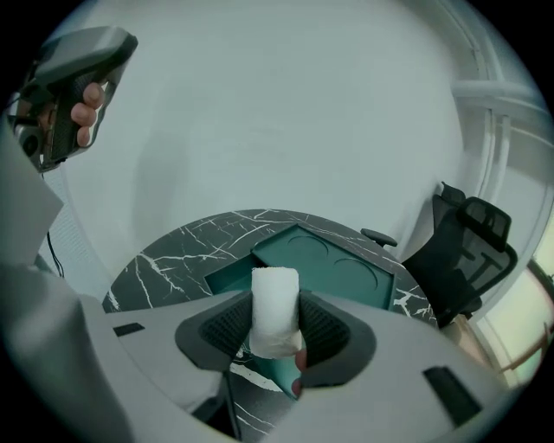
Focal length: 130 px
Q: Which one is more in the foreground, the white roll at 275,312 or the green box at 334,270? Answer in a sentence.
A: Of the green box at 334,270 and the white roll at 275,312, the one nearer the lens is the white roll.
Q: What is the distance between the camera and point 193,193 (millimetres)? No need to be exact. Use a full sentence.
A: The distance between the camera and point 193,193 comes out to 623 mm.
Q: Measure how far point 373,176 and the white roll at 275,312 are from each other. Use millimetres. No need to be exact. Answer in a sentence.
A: A string stretched from point 373,176 to the white roll at 275,312 would measure 921 mm.
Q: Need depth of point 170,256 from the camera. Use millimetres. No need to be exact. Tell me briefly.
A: Looking through the camera, point 170,256 is about 270 mm away.
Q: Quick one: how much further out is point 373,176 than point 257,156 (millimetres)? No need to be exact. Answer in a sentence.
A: The depth of point 373,176 exceeds that of point 257,156 by 105 mm.
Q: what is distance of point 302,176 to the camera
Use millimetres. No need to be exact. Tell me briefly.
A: The distance between the lens and point 302,176 is 651 mm.
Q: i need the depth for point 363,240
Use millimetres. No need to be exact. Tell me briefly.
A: Point 363,240 lies at roughly 412 mm from the camera.
